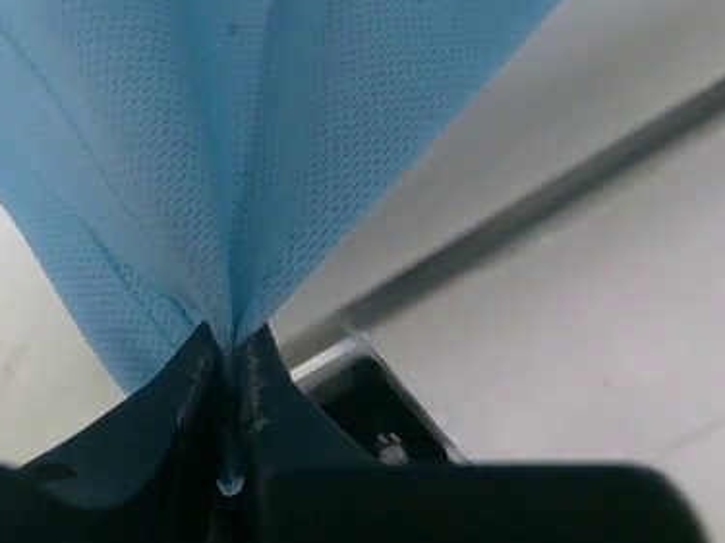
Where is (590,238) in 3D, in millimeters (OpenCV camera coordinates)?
(76, -11, 269)

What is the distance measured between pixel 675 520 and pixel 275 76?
174 millimetres

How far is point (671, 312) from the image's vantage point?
299mm

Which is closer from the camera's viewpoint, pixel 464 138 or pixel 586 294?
pixel 464 138

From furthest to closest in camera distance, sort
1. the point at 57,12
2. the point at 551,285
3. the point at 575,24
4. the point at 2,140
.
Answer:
the point at 551,285 → the point at 575,24 → the point at 2,140 → the point at 57,12

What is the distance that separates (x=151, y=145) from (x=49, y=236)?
54mm

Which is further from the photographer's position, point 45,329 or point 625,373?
point 625,373

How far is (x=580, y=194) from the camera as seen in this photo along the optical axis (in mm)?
261

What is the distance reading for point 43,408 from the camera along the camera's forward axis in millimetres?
266

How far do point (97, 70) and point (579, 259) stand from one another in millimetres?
176

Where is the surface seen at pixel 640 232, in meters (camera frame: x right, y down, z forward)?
(0.094, -0.014, 0.273)

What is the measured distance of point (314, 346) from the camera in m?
0.276

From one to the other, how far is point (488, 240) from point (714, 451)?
17.1cm

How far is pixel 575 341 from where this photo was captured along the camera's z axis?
0.297m

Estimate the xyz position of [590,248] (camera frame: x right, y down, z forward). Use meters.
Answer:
(0.077, -0.008, 0.272)

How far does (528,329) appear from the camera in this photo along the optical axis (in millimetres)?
288

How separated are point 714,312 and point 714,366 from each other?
0.031 meters

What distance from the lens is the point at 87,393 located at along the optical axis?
0.873 feet

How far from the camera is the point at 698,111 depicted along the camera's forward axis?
0.255 m

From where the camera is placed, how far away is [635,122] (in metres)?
0.253

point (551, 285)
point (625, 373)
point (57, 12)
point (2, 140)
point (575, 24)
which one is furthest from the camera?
point (625, 373)

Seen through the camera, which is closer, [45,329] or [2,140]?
[2,140]

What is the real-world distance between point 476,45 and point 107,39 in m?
0.098
